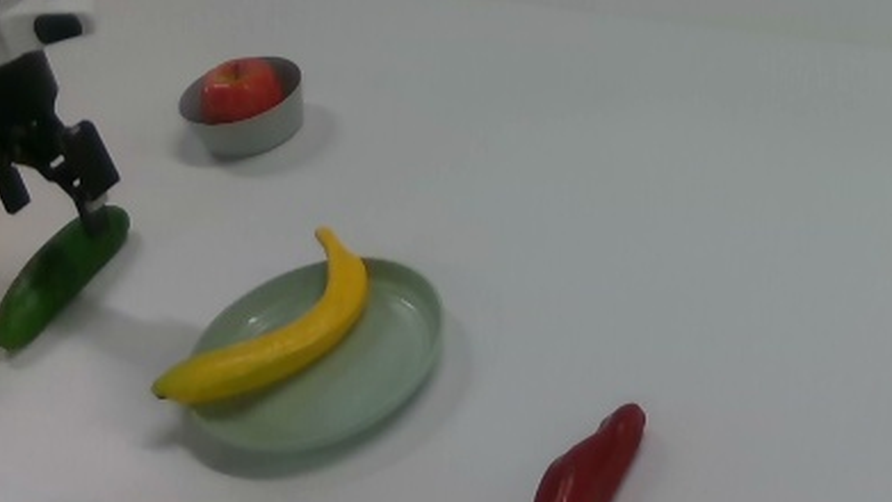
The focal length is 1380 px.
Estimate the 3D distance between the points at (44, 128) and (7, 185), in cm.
11.2
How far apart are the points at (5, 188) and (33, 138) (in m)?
0.10
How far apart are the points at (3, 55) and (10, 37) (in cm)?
1.6
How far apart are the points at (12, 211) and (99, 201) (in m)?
0.10
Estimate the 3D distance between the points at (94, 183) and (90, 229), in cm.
5.6
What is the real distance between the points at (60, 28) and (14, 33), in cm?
3.2
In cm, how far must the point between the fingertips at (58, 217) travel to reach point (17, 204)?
4.3
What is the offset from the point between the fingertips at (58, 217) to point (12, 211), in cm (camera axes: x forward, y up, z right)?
0.9, 0.5, -4.3
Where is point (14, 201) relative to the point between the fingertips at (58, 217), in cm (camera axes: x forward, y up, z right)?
1.0, 1.3, -4.1
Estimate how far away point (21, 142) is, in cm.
109.6
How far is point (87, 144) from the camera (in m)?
1.09
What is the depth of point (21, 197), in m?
1.18
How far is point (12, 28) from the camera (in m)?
1.03
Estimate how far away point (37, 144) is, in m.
1.10
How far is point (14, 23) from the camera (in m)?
1.03
